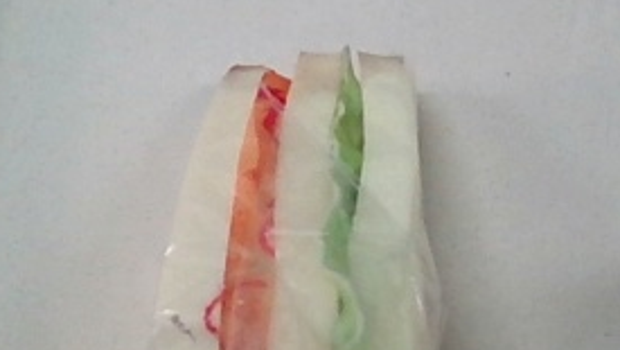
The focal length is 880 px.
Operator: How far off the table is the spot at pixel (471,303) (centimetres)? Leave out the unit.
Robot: 0.0
